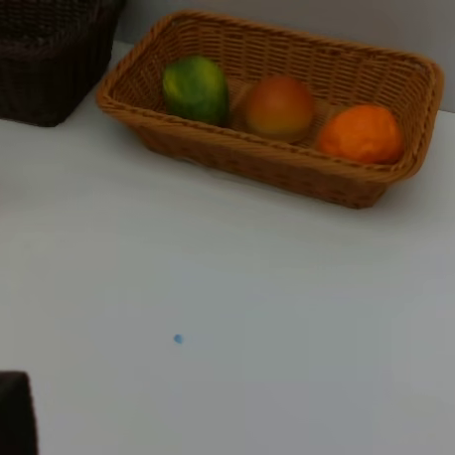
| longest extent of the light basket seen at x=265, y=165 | 28.3 cm. |
